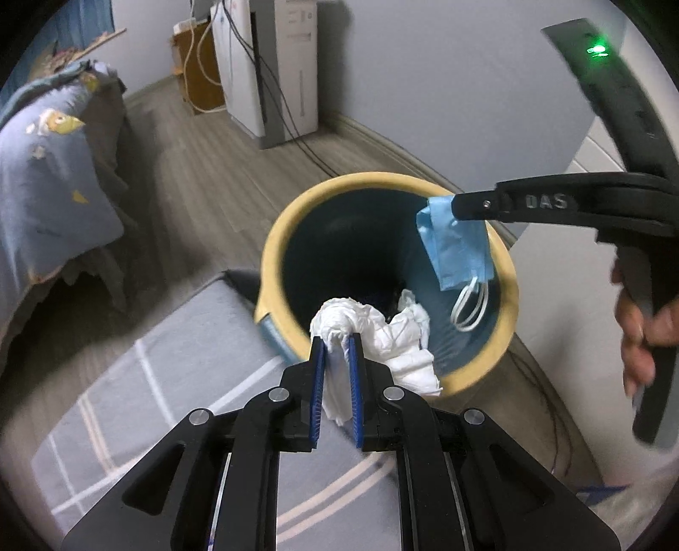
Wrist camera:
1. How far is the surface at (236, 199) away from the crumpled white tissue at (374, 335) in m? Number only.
0.650
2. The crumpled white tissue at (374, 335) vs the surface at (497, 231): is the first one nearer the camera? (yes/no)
yes
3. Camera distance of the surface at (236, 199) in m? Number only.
0.651
